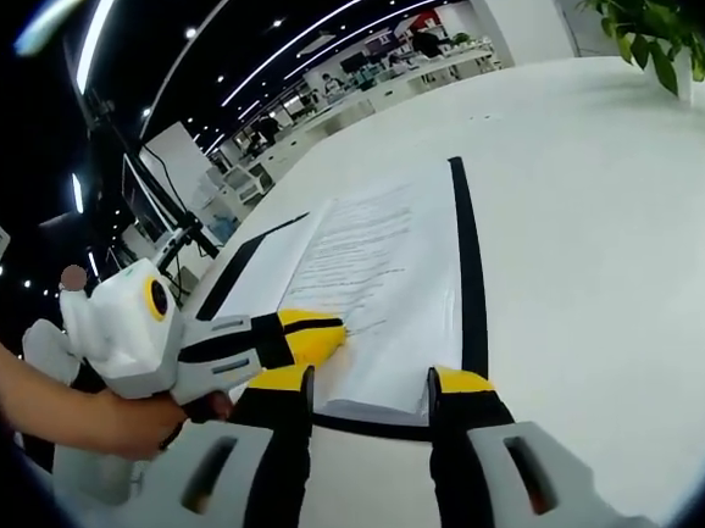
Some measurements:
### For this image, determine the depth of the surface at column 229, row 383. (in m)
0.132 meters

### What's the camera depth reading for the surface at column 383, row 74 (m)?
3.422 meters

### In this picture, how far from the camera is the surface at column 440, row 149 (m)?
0.352 meters

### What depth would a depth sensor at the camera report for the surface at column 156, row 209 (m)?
0.461 meters

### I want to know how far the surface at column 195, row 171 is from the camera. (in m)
3.677 meters

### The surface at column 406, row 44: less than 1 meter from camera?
no

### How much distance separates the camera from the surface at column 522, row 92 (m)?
0.371 meters

